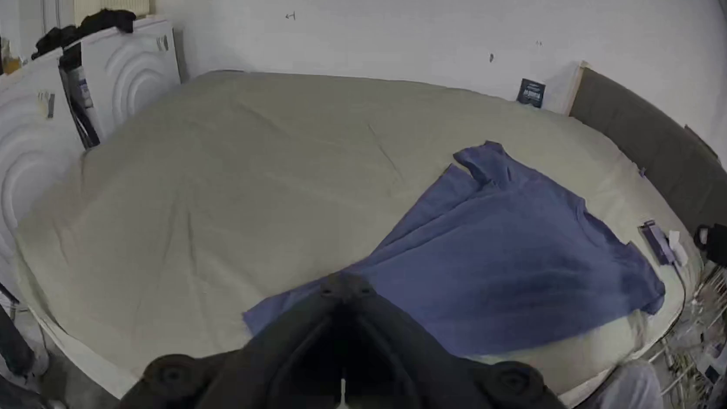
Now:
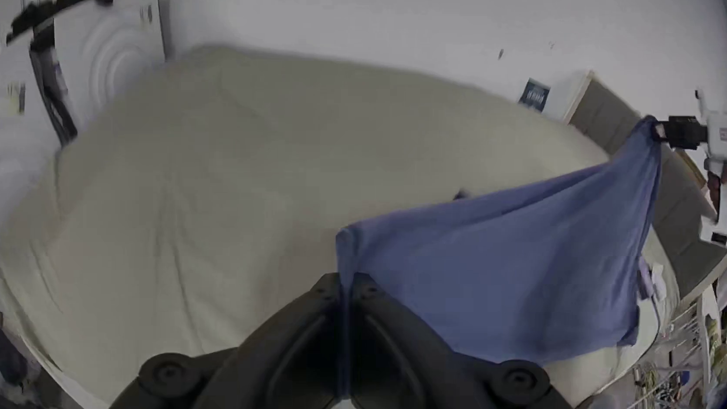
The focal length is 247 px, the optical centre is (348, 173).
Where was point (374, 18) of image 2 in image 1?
[369, 37]
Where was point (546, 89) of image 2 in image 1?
[541, 86]
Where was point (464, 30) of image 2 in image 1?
[453, 39]
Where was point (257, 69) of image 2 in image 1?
[265, 87]
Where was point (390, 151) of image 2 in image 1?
[383, 141]
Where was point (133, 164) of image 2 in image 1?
[154, 159]
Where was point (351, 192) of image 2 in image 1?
[347, 171]
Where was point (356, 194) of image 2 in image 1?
[351, 172]
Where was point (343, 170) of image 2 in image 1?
[340, 155]
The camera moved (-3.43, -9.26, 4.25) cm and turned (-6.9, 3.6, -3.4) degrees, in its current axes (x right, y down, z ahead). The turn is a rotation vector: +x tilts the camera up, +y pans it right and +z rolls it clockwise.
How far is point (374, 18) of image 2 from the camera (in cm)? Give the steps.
Same point in image 1: (369, 37)
Lens distortion: too large to triangulate
Depth by eye: about 89.0 cm
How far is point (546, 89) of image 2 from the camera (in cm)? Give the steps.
Same point in image 1: (541, 86)
Lens distortion: too large to triangulate
Depth by eye: about 100.1 cm
